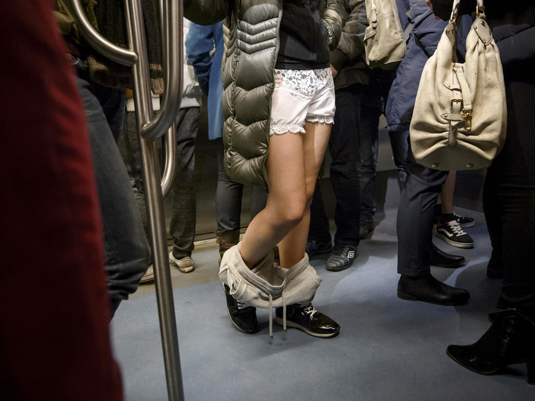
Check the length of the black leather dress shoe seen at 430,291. about 0.26 m
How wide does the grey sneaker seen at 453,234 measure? about 0.11 m
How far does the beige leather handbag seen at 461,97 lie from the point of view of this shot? about 1.53 m
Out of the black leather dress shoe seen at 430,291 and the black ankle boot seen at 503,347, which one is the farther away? the black leather dress shoe
